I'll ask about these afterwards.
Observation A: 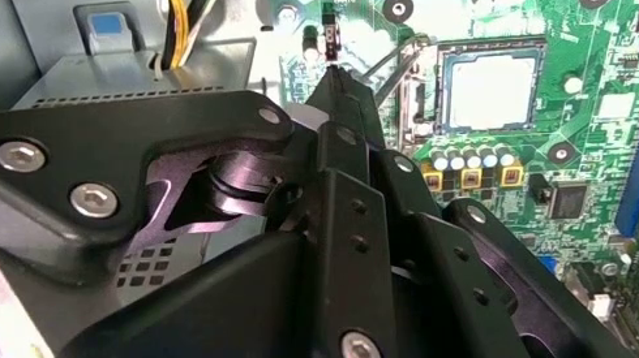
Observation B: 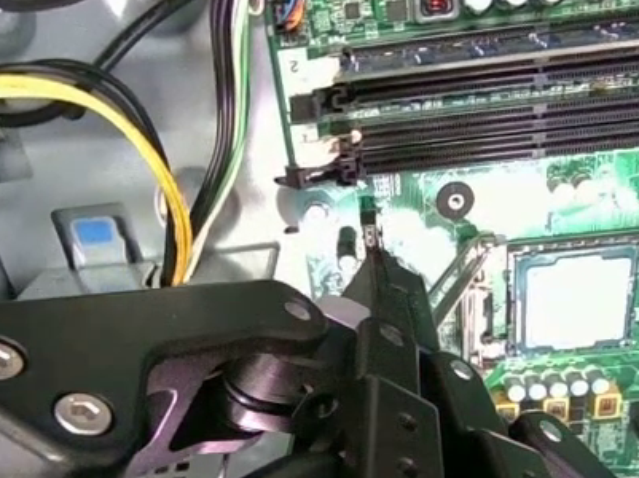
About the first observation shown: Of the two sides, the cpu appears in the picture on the right.
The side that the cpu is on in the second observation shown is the right.
